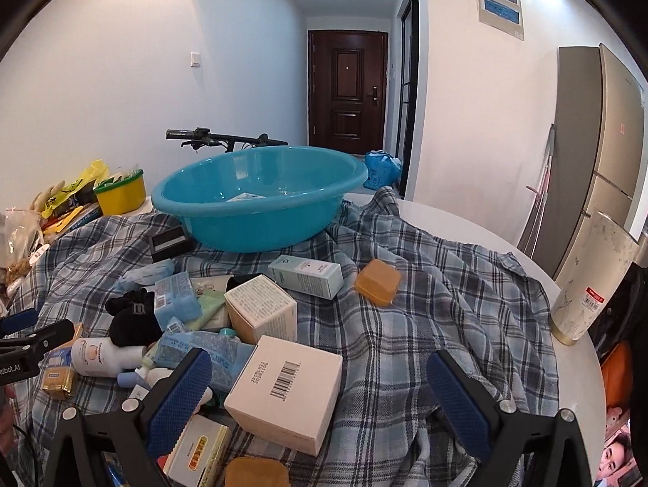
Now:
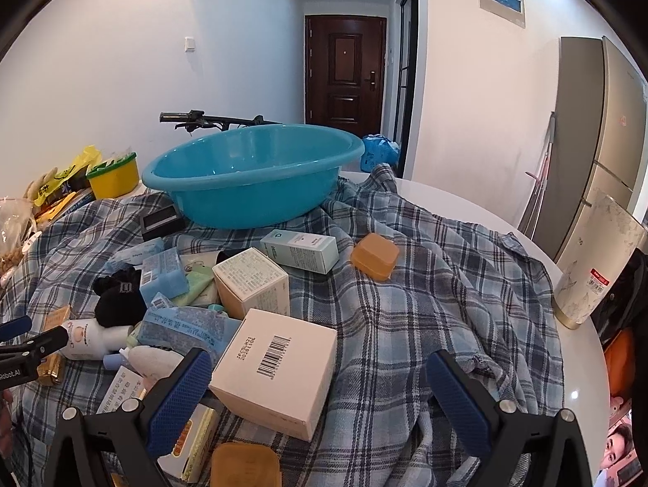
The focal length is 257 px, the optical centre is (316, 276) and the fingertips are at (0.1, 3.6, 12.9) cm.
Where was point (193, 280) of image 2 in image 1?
[205, 304]
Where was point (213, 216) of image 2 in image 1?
[222, 239]
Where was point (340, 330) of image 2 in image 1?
[345, 354]
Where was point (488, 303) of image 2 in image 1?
[486, 324]
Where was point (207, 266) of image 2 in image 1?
[217, 290]
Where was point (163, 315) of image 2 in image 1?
[179, 340]
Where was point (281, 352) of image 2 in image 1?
[291, 376]
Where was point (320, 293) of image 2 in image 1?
[326, 318]
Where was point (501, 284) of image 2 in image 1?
[499, 305]
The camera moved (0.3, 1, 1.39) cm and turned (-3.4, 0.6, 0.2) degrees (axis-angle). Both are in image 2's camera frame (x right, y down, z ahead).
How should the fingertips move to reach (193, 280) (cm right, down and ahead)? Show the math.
In image 1: (205, 304)
Lens distortion: small
Without the rotation = (205, 304) rotated by (3.4, -0.6, -0.2) degrees = (202, 289)
Shift in x = 202 − 193 = 9 px, too small to triangulate
Depth ≈ 22.0 cm
Right of the camera ≈ -11.5 cm
Down from the camera ≈ 0.4 cm
Offset = (right, down, depth) − fingertips = (-11.5, 0.4, 22.0) − (0.1, 3.6, 12.9) = (-11.6, -3.2, 9.1) cm
Would the fingertips close on that exact spot? no
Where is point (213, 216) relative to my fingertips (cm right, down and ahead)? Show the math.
In image 1: (222, 239)
Lens distortion: small
Without the rotation = (222, 239) rotated by (3.4, -0.6, -0.2) degrees = (218, 223)
Shift in y = 223 − 216 = 7 px, too small to triangulate
Depth ≈ 29.9 cm
Right of the camera ≈ -12.9 cm
Down from the camera ≈ -7.6 cm
Offset = (right, down, depth) − fingertips = (-12.9, -7.6, 29.9) − (0.1, 3.6, 12.9) = (-13.0, -11.2, 17.0) cm
Would the fingertips close on that exact spot? no
